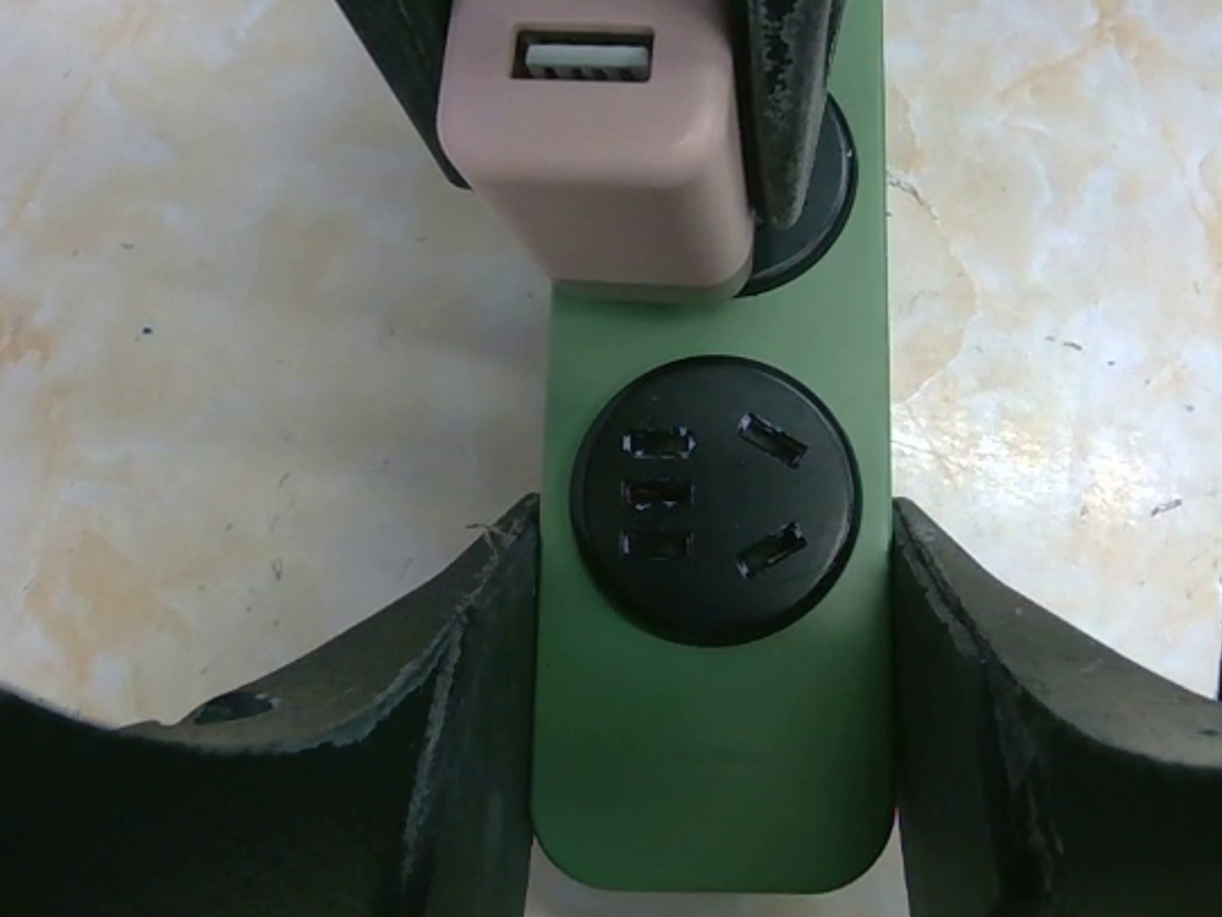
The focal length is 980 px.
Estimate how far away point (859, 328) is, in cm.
13.2
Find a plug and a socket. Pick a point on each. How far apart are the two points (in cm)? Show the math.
Plug: at (586, 105), depth ≈ 8.5 cm
Socket: at (712, 482), depth ≈ 12.4 cm
Gap across the image ≈ 3.8 cm
Depth gap = 12.4 - 8.5 = 3.9 cm
Total distance = √(gap across the image² + depth gap²) = √(3.8² + 3.9²) = 5.4 cm
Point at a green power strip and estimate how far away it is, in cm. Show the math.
Location: (712, 746)
Opposite edges: (547, 412), (886, 412)
Size in the image = 886 - 547 = 339 px
True size ≈ 4.5 cm
Distance = focal length × true size / size in the image = 980 × 4.5 / 339 = 13.0 cm
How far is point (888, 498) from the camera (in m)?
0.13
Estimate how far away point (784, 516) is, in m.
0.12
